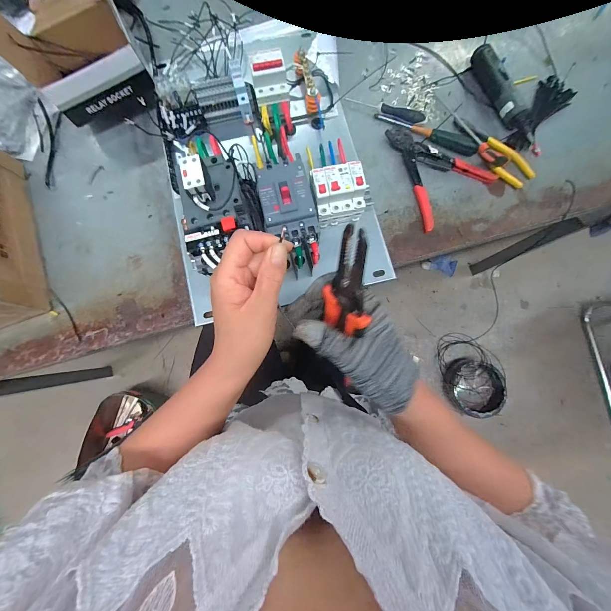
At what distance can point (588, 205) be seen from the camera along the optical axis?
0.487 m

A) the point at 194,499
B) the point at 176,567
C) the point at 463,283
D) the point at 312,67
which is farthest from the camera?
the point at 463,283

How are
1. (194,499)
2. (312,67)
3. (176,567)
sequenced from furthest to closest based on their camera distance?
(312,67), (194,499), (176,567)

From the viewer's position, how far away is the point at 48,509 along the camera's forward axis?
0.204m

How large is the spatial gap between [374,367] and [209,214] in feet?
0.895

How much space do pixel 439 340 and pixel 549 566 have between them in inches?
39.95

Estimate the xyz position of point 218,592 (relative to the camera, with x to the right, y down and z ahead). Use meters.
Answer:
(-0.044, 0.145, 0.141)

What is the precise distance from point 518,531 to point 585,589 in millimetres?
45

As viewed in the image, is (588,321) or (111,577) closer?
(111,577)

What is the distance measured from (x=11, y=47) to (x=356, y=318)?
649mm

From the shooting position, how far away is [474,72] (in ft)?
1.737

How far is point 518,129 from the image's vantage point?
50.0cm

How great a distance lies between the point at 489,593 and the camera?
141 millimetres

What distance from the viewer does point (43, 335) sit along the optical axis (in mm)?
460

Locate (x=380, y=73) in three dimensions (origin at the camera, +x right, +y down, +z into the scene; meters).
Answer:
(0.142, -0.444, 0.534)

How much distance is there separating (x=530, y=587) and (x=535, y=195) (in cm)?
56.2

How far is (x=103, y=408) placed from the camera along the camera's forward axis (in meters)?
0.968

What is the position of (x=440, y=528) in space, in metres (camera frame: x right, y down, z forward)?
(0.079, 0.130, 0.163)

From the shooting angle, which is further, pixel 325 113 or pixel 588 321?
pixel 588 321

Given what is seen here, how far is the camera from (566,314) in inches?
47.92

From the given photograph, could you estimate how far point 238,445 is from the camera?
206mm

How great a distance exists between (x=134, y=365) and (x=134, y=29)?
1.023 metres

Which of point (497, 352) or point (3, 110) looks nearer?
point (3, 110)
